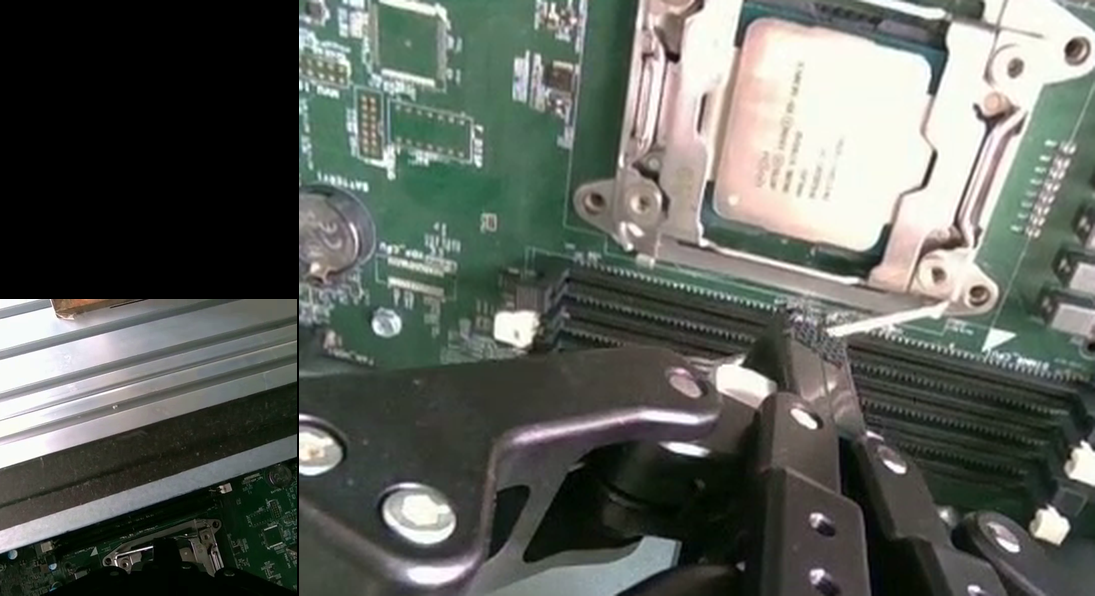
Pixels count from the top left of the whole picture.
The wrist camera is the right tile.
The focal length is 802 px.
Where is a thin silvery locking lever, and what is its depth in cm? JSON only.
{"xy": [898, 315], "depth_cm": 19.4}
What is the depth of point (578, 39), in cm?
17.1
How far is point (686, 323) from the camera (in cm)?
20.0
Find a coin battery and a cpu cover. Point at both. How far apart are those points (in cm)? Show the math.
Coin battery: pixel (321, 232), depth ≈ 19.6 cm
Cpu cover: pixel (668, 122), depth ≈ 17.1 cm
Difference across the image ≈ 9.0 cm
Depth difference = 19.6 - 17.1 = 2.5 cm
Distance = √(difference across the image² + depth difference²) = √(9.0² + 2.5²) = 9.3 cm
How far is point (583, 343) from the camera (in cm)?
20.6
